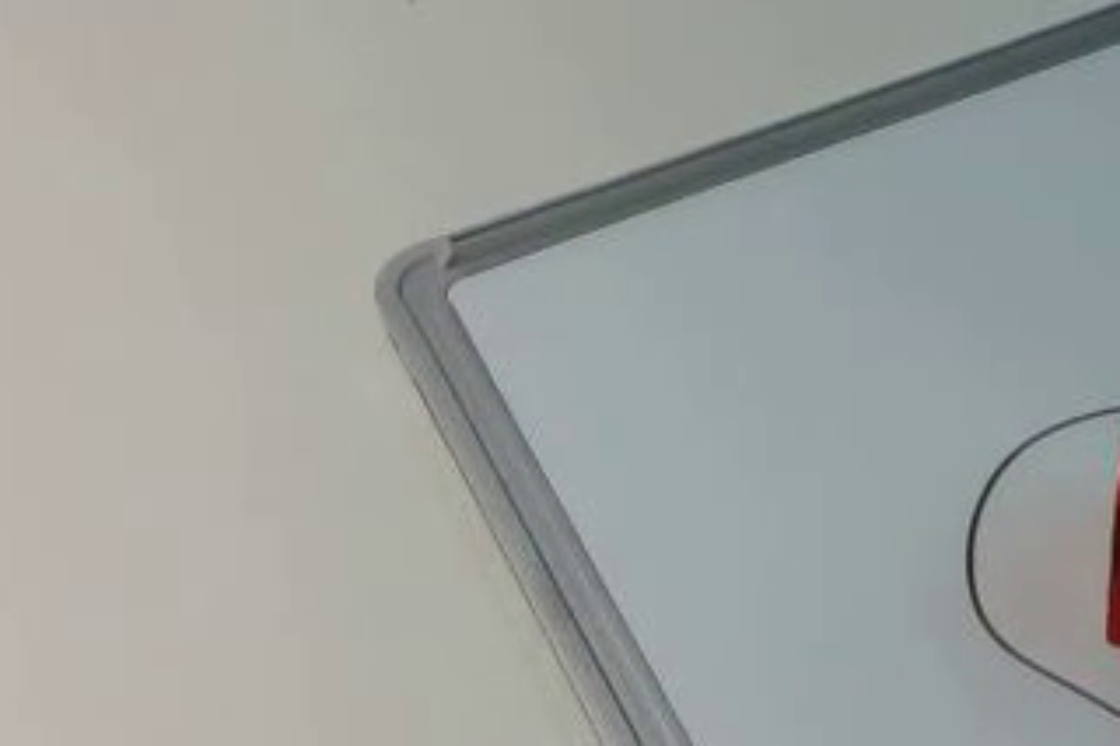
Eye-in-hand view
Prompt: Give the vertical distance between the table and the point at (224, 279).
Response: Its height is 0.0 in.

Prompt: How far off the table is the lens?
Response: The camera is at 14.9 in.

